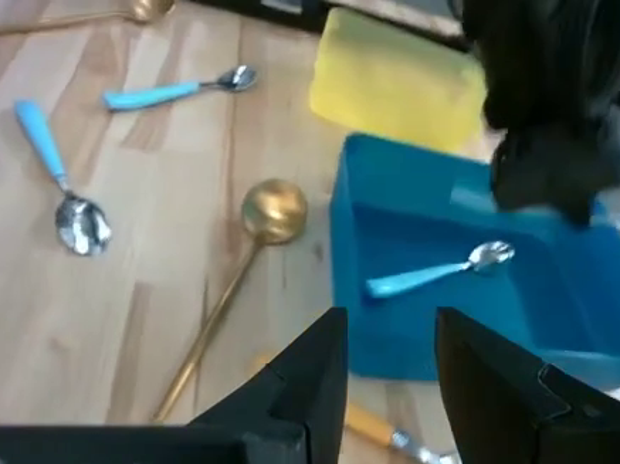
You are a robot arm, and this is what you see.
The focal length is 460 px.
how much to nudge the hand left or right for the light-blue-handled spoon at column 239, row 78
[1] 13.1 centimetres left
[2] 13.1 centimetres right
1

How far must you still advance to be level with the light-blue-handled spoon at column 239, row 78?
[1] 39.6 centimetres
[2] 28.1 centimetres
1

What's the image-vertical offset of the light-blue-handled spoon at column 239, row 78 from the gripper's line in the wrist camera?
[1] 5.3 centimetres down
[2] 5.3 centimetres up
2

